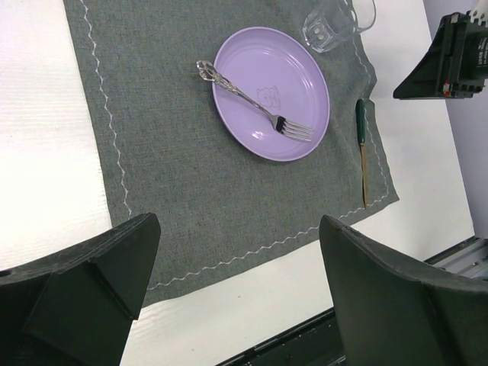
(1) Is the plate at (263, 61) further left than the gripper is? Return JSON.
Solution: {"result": false}
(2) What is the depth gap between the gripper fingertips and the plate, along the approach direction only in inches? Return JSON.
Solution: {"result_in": 13.8}
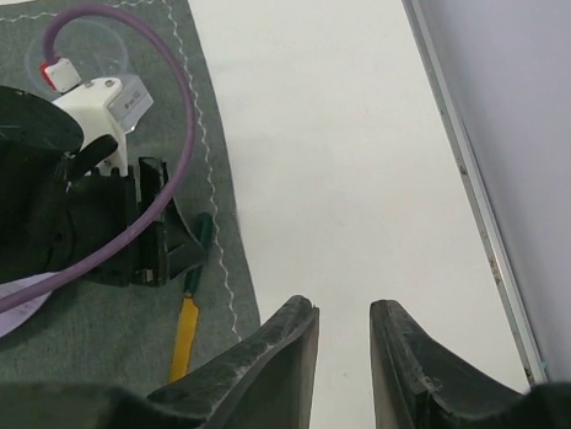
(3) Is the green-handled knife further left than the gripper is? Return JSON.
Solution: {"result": true}
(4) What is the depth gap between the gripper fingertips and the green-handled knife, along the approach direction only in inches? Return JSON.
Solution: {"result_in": 9.5}
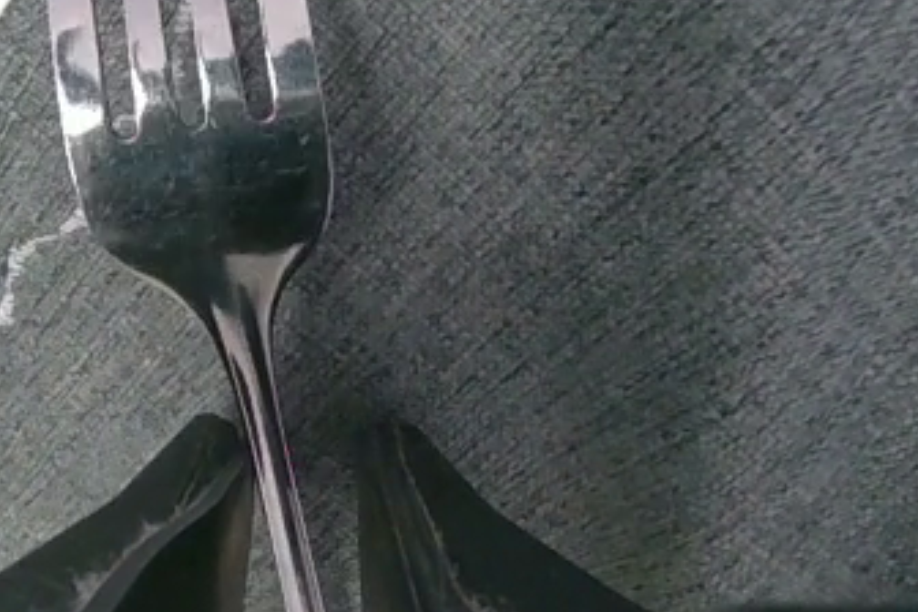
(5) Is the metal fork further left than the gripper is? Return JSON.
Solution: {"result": true}
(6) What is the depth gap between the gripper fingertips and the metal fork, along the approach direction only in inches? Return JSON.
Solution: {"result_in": 0.2}
